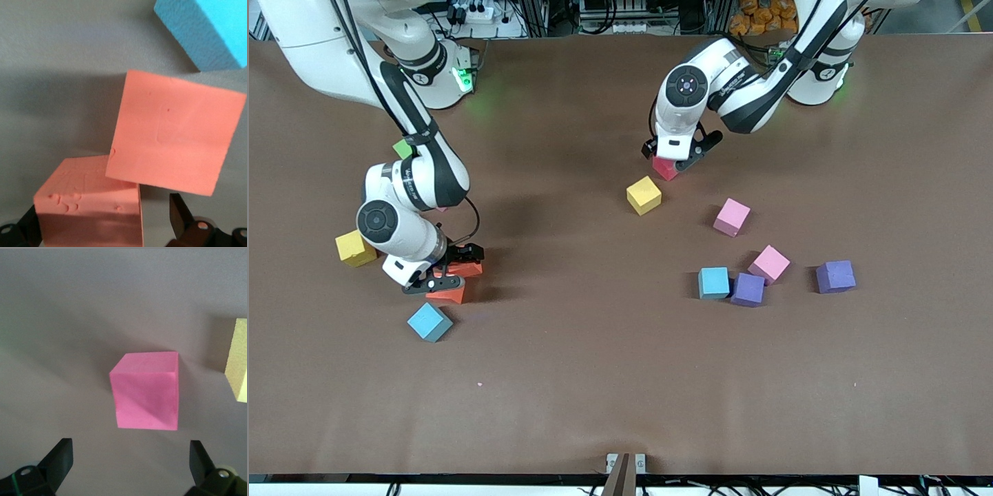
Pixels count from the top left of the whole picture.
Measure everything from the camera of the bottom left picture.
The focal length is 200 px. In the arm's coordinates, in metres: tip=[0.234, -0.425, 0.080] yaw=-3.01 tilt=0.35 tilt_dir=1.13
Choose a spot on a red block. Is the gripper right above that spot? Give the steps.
Red block: at (146, 391)
Going straight down, the gripper lands at: (139, 427)
Gap right in the picture ≈ 0.008 m
Gap up in the picture ≈ 0.040 m
Picture right, in the arm's axes = (cos(yaw), sin(yaw)) = (cos(-3.01), sin(-3.01)) = (-0.991, -0.131)
Picture up, in the arm's axes = (-sin(yaw), cos(yaw)) = (0.131, -0.991)
Move = gap right × picture right + gap up × picture up = 0.008 × (-0.991, -0.131) + 0.040 × (0.131, -0.991) = (-0.003, -0.041) m
Target = tip + move = (0.234, -0.425) + (-0.003, -0.041) = (0.231, -0.466) m
Length of the move = √((-0.003)² + (-0.041)²) = 0.041 m
Lined up (within 0.02 m)? 0.041 ≥ 0.02, so no
